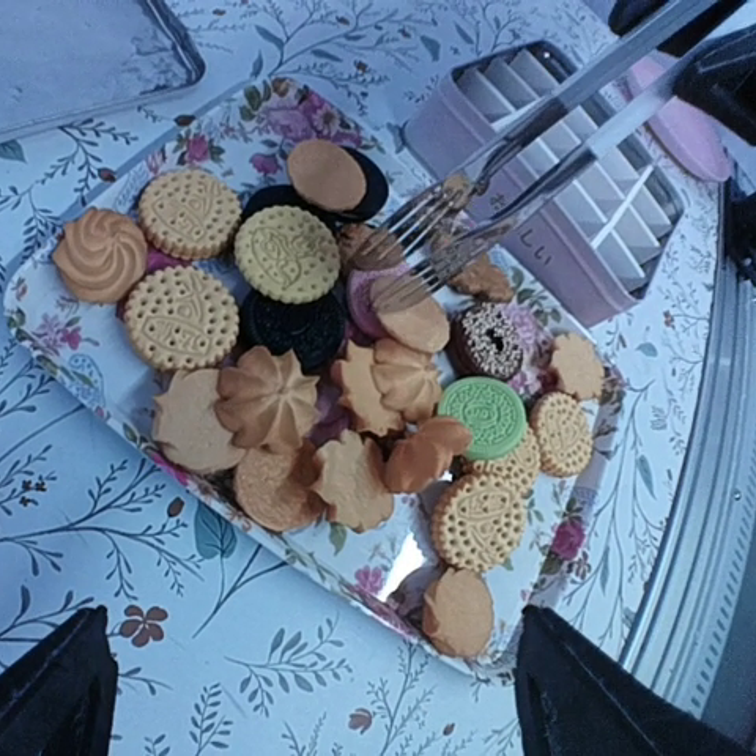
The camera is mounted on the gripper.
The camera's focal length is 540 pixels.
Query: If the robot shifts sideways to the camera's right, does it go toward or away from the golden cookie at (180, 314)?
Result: away from
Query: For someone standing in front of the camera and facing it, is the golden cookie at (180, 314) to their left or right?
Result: right
